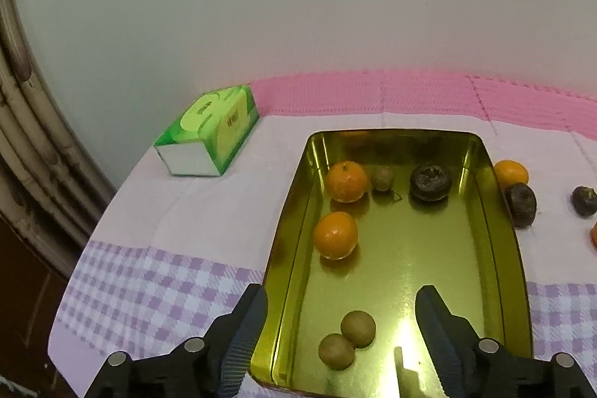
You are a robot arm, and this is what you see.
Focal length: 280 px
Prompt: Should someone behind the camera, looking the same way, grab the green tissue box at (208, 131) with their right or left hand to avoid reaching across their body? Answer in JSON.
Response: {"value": "left"}

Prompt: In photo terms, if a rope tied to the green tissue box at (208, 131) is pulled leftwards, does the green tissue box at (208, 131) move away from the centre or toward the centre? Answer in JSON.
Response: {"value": "away from the centre"}

